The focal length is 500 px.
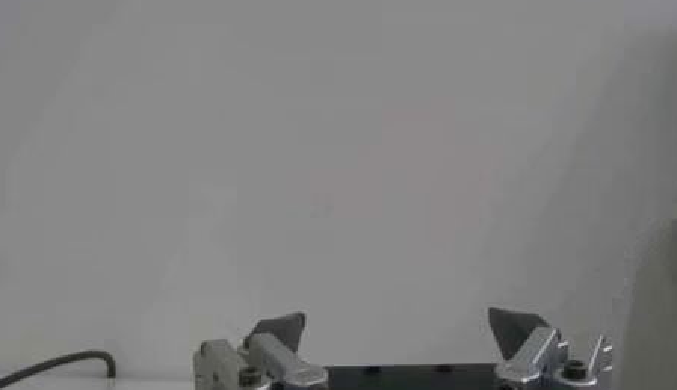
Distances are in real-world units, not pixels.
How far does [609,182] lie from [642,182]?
4.5cm

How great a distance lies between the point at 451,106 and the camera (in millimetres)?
546

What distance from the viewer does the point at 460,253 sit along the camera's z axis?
54.8cm

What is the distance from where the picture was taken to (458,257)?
0.548 m

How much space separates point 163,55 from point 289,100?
12.9 centimetres

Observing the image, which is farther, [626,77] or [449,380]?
[626,77]

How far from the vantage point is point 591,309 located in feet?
1.840

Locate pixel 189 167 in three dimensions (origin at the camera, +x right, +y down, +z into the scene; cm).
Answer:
(-14.8, -2.8, 52.3)

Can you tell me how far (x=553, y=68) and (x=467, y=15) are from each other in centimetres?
11.7

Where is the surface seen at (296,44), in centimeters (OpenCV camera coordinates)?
(-4.1, -15.5, 53.1)

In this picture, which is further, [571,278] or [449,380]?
[571,278]

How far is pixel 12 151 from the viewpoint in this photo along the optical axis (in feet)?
1.676

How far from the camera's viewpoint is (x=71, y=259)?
0.516 metres

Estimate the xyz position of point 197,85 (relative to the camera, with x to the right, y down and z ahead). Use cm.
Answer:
(-14.0, -11.0, 52.3)

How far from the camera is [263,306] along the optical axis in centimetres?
53.0

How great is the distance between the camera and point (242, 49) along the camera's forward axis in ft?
1.726

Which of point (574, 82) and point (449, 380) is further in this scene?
point (574, 82)

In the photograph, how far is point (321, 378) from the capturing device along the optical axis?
0.477 feet

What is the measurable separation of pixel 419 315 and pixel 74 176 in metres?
0.378

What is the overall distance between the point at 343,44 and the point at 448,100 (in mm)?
127

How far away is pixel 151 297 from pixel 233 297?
80mm
